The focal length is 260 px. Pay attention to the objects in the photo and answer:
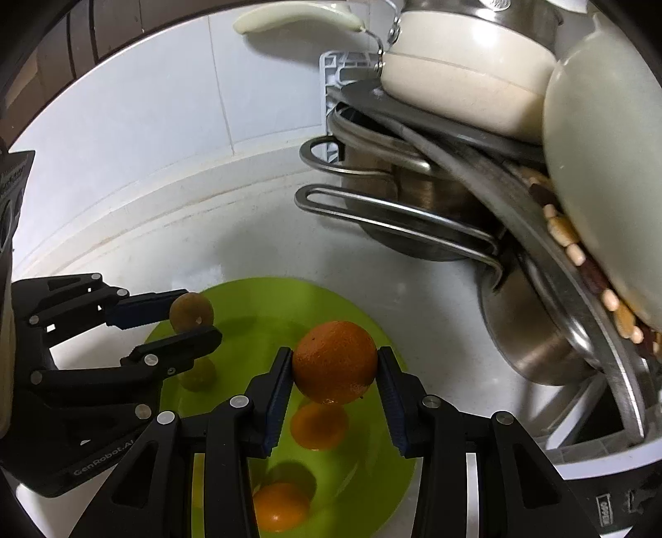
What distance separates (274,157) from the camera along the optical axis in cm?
30.2

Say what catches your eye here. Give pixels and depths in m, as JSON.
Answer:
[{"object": "orange", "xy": [334, 361], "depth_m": 0.099}, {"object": "brown fruit", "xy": [191, 311], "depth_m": 0.125}]

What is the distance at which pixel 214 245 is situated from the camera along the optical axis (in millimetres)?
257

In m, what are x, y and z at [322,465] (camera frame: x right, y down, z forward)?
(-0.008, 0.118, 0.136)

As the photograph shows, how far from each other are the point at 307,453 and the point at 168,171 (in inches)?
13.95

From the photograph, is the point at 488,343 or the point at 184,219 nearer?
the point at 488,343

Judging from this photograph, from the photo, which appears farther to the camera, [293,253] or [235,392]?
[293,253]

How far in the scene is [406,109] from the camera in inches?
5.93

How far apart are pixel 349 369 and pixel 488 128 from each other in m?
0.170

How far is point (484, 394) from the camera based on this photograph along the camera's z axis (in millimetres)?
163

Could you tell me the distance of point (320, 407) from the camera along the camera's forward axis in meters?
0.136

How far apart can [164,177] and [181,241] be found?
102 mm

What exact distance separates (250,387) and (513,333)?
0.608ft

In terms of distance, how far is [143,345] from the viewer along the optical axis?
0.094 metres

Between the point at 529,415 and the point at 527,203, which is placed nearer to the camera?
the point at 527,203

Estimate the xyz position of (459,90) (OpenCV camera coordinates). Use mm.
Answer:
(81, -125, 114)

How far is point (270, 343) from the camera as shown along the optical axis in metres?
0.187

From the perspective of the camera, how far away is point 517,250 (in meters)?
0.149
